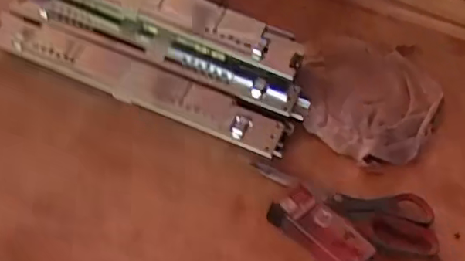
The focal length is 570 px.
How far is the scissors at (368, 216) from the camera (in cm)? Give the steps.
Edge pixels: (263, 175), (433, 212)
Real size parallel to the image plane ≈ 18.1 cm
Apparent size = √((433 − 263)² + (212 − 175)²) = 174 px
Distance from the camera = focal length × real size / apparent size = 570 × 18.1 / 174 = 59.3 cm
